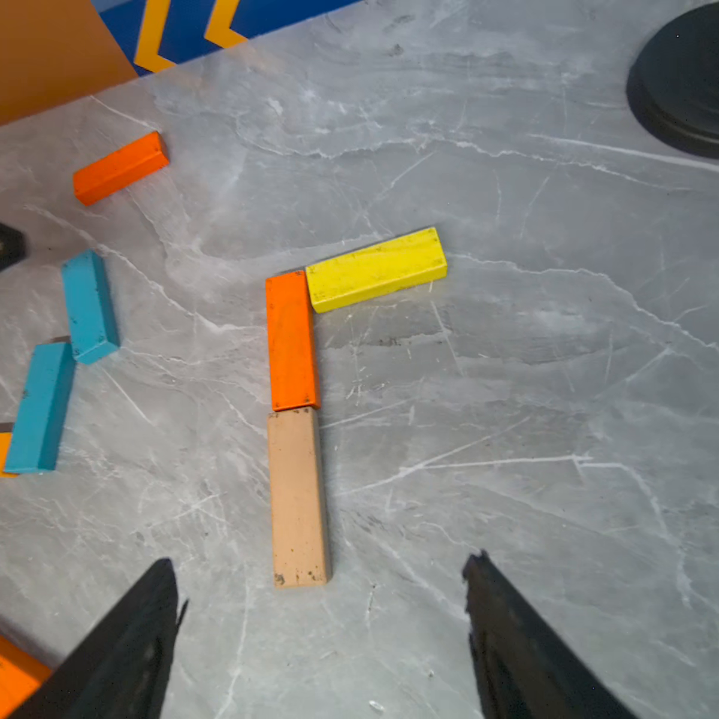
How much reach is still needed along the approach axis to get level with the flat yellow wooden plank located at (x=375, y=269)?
I'd say 7.8 inches.

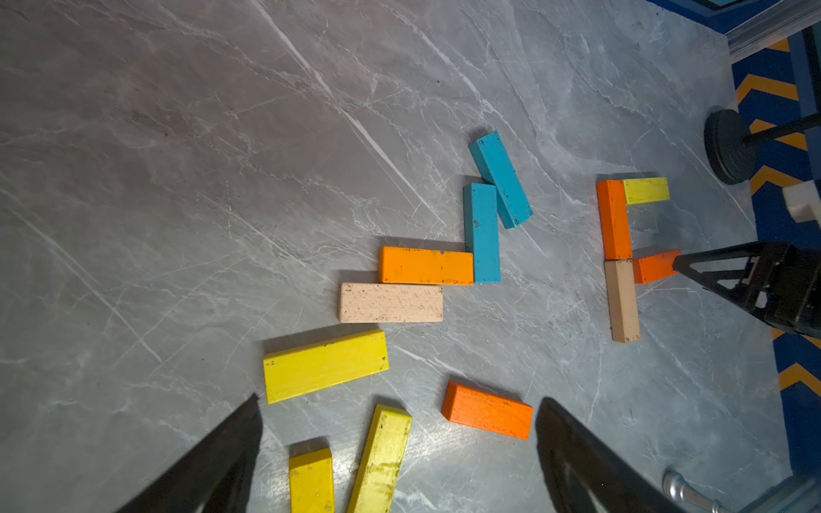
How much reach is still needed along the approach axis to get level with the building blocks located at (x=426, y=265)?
I'd say 6.0 inches.

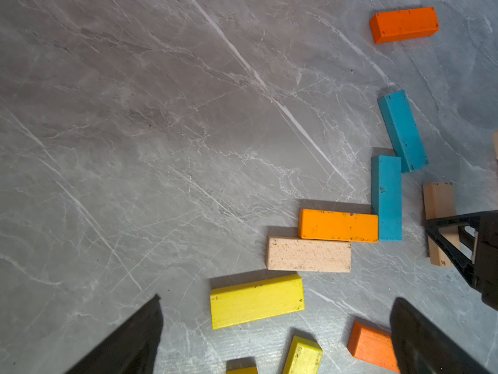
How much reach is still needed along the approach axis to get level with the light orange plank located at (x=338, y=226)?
I'd say 5.3 inches.

